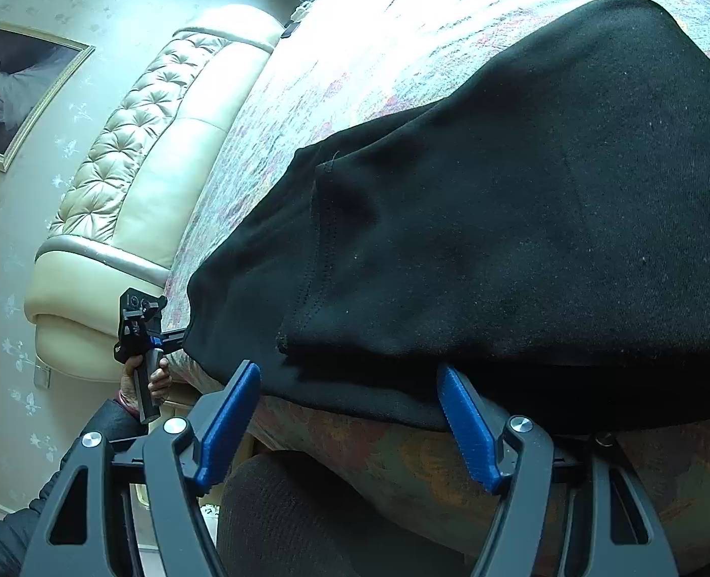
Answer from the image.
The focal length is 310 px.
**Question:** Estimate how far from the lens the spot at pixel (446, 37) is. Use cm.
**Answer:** 21.2 cm

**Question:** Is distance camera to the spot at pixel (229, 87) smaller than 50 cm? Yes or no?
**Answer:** No

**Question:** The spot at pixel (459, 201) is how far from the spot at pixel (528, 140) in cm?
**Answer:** 4.2 cm

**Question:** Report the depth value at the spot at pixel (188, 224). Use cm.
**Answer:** 91.7 cm

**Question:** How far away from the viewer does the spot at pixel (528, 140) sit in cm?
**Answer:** 10.1 cm

